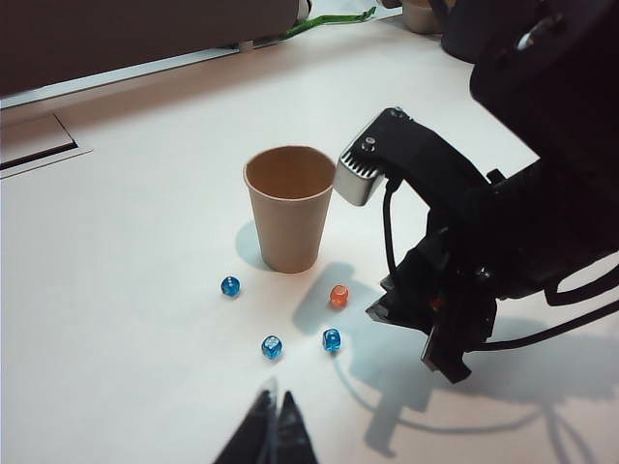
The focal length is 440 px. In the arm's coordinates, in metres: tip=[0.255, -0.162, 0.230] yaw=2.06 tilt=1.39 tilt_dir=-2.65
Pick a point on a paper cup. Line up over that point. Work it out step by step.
Paper cup: pixel (288, 179)
Spot straight below the gripper: below the picture
Offset right in the picture ≈ -0.022 m
Offset up in the picture ≈ 0.279 m
Picture right, in the arm's axes = (cos(yaw), sin(yaw)) = (cos(2.06), sin(2.06)) = (-0.470, 0.883)
Picture up, in the arm's axes = (-sin(yaw), cos(yaw)) = (-0.883, -0.470)
Move = offset right * picture right + offset up * picture up = -0.022 * (-0.470, 0.883) + 0.279 * (-0.883, -0.470) = (-0.236, -0.151) m
Goal = tip + move = (0.255, -0.162) + (-0.236, -0.151) = (0.019, -0.313) m
Length of the move = sqrt((-0.236)^2 + (-0.151)^2) = 0.280 m
Lined up before the move (within 0.02 m)? 0.280 >= 0.02, so no
